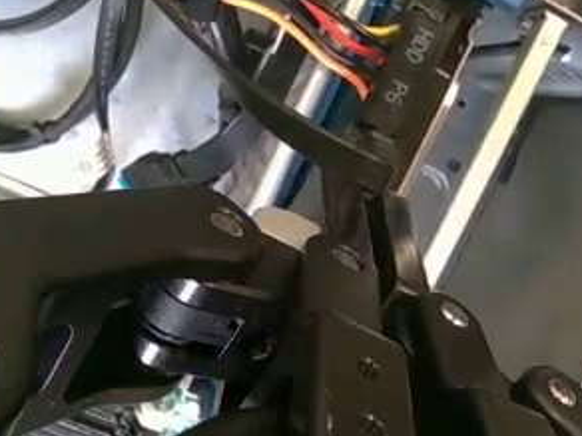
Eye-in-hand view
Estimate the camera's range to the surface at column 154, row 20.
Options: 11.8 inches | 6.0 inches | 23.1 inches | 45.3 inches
11.8 inches
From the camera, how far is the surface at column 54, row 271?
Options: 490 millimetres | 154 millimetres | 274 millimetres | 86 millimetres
86 millimetres
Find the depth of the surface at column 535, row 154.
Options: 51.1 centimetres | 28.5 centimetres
28.5 centimetres
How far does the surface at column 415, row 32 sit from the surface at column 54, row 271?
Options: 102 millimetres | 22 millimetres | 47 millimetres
102 millimetres
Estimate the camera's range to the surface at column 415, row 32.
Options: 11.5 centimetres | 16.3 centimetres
16.3 centimetres
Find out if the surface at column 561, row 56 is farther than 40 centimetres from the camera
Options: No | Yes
No
